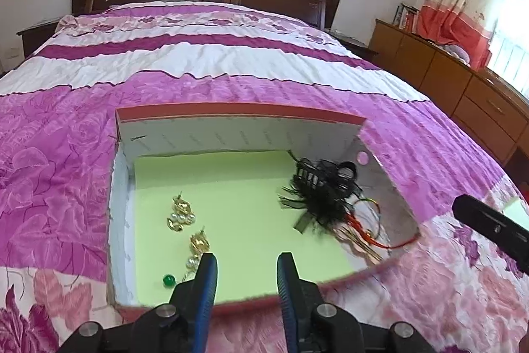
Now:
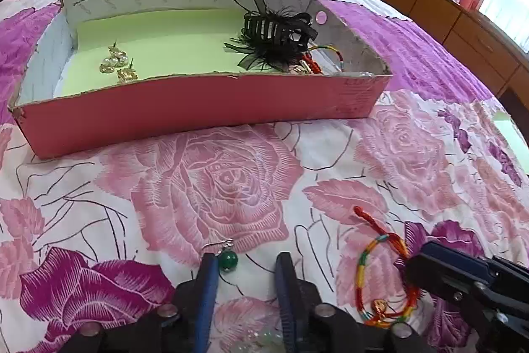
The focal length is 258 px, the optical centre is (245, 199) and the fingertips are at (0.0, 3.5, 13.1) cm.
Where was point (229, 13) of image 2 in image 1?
[282, 155]
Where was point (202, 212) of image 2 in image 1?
out of view
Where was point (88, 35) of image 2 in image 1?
[146, 172]
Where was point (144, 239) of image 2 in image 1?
out of view
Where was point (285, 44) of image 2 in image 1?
[334, 205]
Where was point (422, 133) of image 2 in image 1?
[437, 267]
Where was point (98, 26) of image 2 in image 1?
[156, 163]
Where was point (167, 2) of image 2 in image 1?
[225, 144]
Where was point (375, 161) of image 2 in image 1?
[396, 316]
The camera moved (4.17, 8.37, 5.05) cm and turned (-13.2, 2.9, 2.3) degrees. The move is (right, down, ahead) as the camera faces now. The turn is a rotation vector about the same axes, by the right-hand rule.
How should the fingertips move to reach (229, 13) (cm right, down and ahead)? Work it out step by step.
Same point in image 1: (282, 155)
Lens distortion: too large to triangulate
Depth by eye ≈ 22.9 cm
Right of the camera ≈ -1.7 cm
Down from the camera ≈ -20.4 cm
Offset = (right, down, depth) - fingertips = (-1.7, -20.4, 22.9) - (0.0, 3.5, 13.1) = (-1.7, -23.9, 9.8) cm
Is that point where the fingertips would close? no
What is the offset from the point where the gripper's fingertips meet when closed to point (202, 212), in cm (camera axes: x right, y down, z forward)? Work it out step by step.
Same point in image 1: out of view, so can't triangulate
Depth by eye ≈ 13.1 cm
Right of the camera = (x - centre x) × depth / focal length = (202 - 245) × 13.1 / 258 = -2.2 cm
Down from the camera = (y - centre y) × depth / focal length = (212 - 199) × 13.1 / 258 = 0.7 cm
Offset = (right, down, depth) - fingertips = (-2.2, 0.7, 13.1) - (0.0, 3.5, 13.1) = (-2.2, -2.8, 0.0) cm
Is that point where the fingertips would close? no
